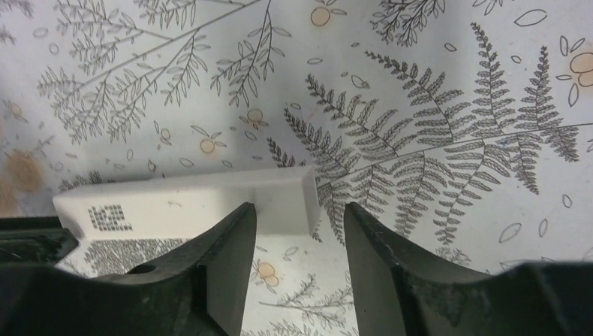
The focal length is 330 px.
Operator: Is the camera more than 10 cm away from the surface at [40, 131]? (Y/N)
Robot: Y
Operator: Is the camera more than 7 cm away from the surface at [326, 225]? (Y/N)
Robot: Y
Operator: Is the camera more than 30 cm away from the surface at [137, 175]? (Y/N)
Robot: N
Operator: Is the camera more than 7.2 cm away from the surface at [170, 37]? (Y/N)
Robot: Y
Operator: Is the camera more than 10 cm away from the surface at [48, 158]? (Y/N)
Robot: Y
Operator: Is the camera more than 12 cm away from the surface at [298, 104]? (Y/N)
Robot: Y
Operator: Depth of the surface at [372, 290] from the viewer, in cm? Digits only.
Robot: 9.1
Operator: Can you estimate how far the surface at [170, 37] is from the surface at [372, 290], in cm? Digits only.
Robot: 15.2
